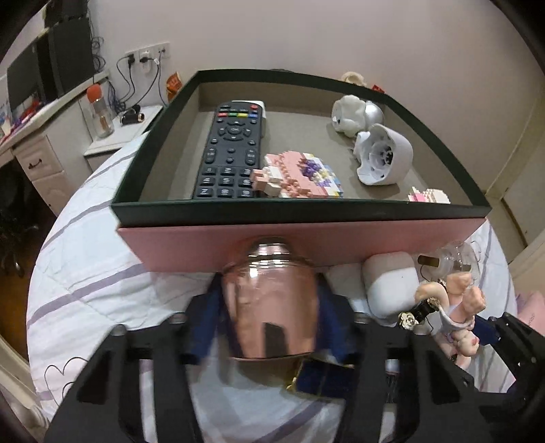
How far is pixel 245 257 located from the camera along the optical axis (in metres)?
0.091

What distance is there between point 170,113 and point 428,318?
24.9cm

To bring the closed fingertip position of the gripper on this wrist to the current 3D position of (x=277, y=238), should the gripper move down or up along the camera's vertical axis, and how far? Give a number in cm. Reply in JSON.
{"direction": "up", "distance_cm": 2.8}

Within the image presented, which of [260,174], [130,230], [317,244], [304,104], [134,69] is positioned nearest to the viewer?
[130,230]

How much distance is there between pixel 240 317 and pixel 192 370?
44 millimetres

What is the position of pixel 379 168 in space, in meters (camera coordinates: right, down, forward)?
(0.099, -0.049, 0.163)

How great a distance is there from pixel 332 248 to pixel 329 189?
0.042 m

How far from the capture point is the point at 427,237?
0.116m

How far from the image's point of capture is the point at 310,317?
3.30 inches

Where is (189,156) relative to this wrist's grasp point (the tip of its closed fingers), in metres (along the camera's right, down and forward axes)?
(-0.070, -0.095, 0.043)

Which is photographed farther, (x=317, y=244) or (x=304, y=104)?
(x=304, y=104)

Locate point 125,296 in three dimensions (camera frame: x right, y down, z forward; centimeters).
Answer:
(-8.5, 4.4, 10.0)

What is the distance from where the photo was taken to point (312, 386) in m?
0.076

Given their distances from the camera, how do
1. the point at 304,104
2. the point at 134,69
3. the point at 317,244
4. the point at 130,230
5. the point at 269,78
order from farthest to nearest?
the point at 134,69 > the point at 304,104 > the point at 269,78 > the point at 317,244 > the point at 130,230

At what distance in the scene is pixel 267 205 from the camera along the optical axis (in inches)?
3.20

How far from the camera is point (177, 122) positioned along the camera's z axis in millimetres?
155

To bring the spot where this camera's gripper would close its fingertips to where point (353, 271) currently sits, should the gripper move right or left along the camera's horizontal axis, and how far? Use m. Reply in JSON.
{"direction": "right", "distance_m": 0.057}

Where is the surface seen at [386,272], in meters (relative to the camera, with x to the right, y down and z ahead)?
(0.073, 0.030, 0.112)

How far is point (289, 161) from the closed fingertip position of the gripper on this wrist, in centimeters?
7.8

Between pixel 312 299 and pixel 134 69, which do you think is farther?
pixel 134 69

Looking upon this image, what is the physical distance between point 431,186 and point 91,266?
1.080 ft

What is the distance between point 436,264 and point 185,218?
0.552 ft

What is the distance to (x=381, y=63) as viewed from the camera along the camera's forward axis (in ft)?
2.427

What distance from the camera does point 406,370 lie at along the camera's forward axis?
1.96 inches

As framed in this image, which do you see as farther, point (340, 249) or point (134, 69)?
point (134, 69)

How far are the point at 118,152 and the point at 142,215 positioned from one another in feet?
0.579

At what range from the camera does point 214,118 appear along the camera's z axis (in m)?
0.164
